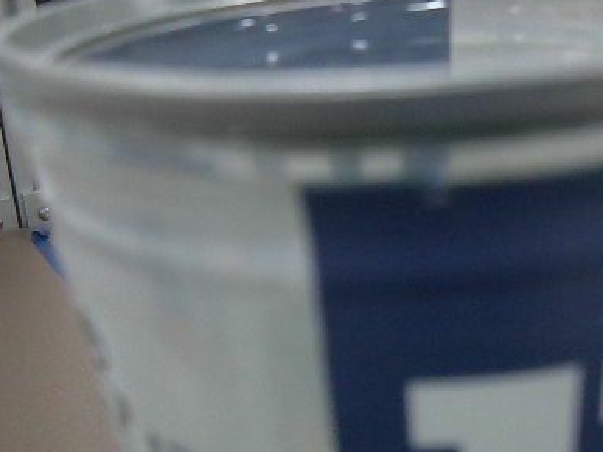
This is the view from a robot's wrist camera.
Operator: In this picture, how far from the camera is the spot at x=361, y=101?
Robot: 4.2 in
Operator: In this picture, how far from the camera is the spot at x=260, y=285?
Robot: 4.3 in
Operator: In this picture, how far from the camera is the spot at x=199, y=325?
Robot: 4.7 in
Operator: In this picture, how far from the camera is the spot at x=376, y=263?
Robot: 4.1 in
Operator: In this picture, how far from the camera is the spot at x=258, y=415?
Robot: 6.1 in
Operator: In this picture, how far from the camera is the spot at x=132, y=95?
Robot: 4.9 in
